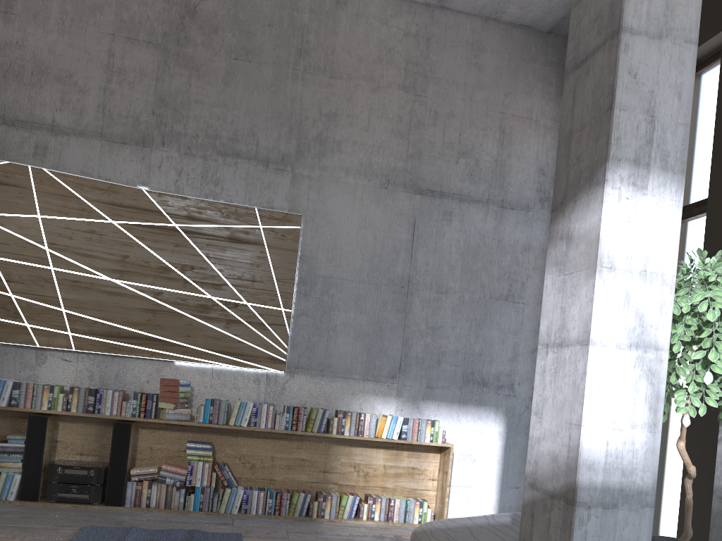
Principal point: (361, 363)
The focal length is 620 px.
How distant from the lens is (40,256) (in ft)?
17.2

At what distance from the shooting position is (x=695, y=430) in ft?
14.4

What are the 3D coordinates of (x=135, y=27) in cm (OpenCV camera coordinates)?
(-205, -306, 563)

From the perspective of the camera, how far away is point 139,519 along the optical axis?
5.08m

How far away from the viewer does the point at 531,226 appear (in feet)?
21.0

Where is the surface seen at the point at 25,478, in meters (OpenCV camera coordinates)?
(-2.82, 0.97, 5.19)

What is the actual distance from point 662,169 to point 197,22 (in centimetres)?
468

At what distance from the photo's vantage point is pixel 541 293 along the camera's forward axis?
6423mm

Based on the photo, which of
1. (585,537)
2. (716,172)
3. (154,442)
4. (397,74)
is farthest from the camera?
(397,74)

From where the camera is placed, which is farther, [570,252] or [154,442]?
[154,442]

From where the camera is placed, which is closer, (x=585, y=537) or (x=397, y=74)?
(x=585, y=537)

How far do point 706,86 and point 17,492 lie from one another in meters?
6.67

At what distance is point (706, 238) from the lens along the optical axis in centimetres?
448

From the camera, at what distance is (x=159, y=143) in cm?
567

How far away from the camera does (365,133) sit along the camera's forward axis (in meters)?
6.05

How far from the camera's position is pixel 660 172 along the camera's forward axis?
112 inches

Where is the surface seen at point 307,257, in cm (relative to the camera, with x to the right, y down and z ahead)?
(-52, -102, 594)

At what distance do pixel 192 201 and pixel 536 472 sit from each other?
408cm

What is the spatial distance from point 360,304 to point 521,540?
331 centimetres

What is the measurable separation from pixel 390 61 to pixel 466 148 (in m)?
1.12

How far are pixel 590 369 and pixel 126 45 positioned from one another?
514cm

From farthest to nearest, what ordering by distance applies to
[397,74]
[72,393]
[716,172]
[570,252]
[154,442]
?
[397,74], [154,442], [72,393], [716,172], [570,252]
